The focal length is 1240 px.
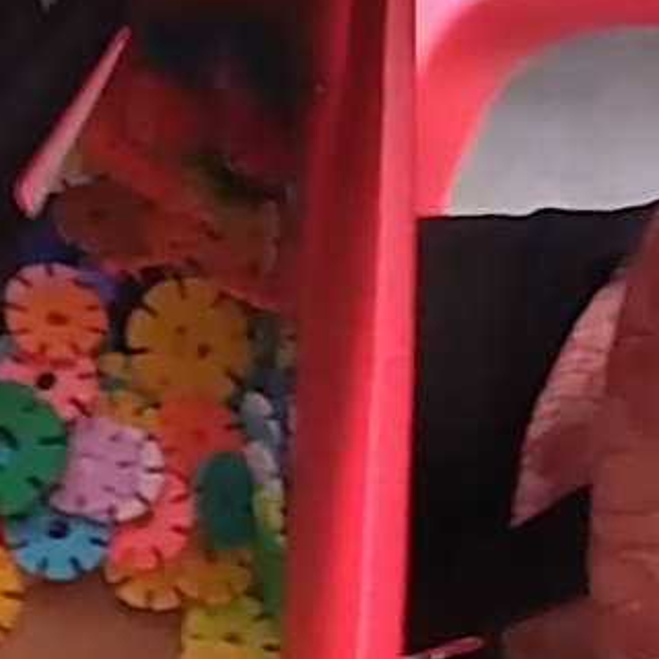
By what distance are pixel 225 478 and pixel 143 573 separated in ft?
0.128

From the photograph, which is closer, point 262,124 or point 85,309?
point 85,309

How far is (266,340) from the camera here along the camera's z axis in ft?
1.347

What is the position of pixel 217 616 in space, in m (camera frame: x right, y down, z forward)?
(-0.035, 0.089, 0.384)

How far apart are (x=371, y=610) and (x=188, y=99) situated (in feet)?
0.878

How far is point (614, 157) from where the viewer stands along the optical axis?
0.969 meters

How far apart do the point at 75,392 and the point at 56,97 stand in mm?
123

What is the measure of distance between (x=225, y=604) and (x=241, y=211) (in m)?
0.138

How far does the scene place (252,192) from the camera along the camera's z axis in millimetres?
440

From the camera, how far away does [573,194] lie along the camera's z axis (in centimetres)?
98.1

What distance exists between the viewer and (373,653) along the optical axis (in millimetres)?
220

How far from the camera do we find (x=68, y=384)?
1.274 feet

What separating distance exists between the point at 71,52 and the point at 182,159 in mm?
148

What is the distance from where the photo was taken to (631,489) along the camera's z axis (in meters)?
0.310

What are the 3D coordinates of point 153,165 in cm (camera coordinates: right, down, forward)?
(-6.2, -5.8, 43.3)

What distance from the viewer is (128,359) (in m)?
0.404

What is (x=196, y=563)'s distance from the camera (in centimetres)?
38.3

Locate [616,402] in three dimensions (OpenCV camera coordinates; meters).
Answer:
(0.071, 0.018, 0.318)

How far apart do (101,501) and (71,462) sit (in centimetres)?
1.6
